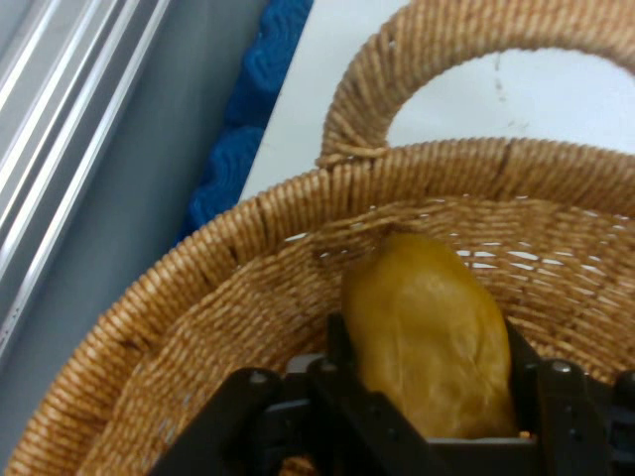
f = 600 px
The camera is separated from the rounded yellow-brown potato @ [427, 328] by 15 cm.
The handle @ [438, 59] has a depth from the camera of 15 cm.
The front-to-back separation from the spot at pixel [424, 81] back to the spot at pixel [332, 285] is 6 cm.
In camera coordinates, the spot at pixel [75, 279] has a depth of 45 cm.
